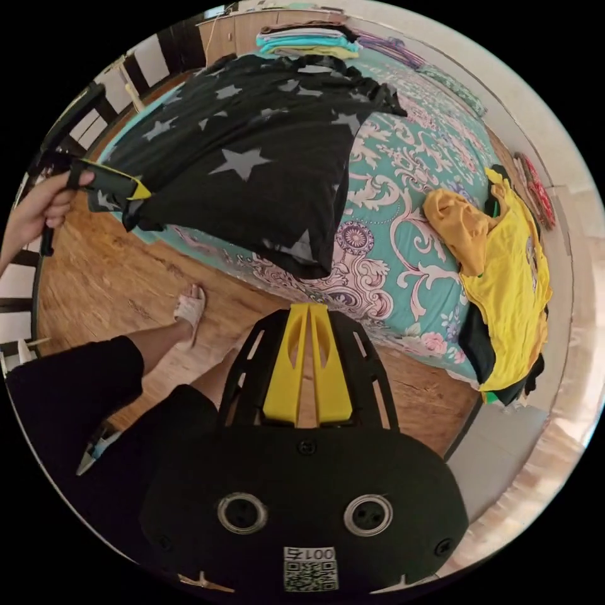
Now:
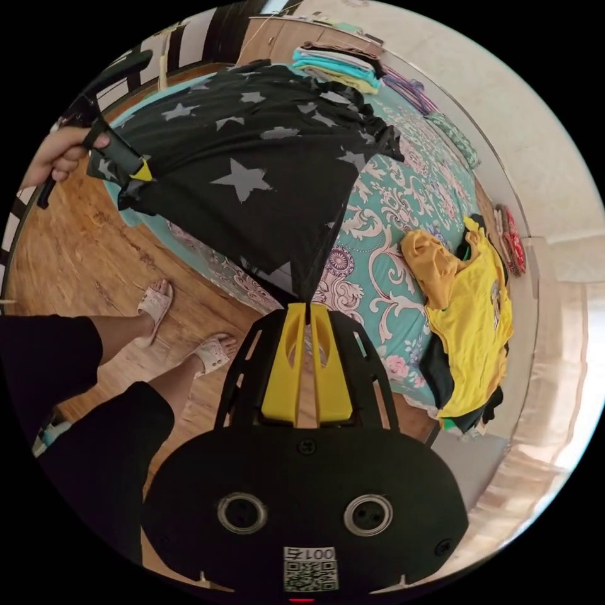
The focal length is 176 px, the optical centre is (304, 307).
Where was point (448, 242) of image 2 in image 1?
[474, 199]
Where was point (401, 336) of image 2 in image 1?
[436, 310]
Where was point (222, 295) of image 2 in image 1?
[251, 289]
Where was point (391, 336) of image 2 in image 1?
[424, 311]
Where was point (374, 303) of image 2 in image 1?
[401, 278]
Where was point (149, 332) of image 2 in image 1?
[188, 335]
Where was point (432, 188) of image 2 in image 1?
[445, 141]
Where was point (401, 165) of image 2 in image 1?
[405, 122]
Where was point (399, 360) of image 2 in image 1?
[436, 336]
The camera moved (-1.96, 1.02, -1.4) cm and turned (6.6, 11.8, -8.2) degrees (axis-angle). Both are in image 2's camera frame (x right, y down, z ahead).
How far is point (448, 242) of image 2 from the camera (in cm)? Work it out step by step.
Match in image 1: (474, 199)
Lens distortion: too large to triangulate
Depth ≈ 44.8 cm
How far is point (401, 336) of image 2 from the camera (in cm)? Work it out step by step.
Match in image 1: (436, 310)
Lens distortion: too large to triangulate
Depth ≈ 31.4 cm
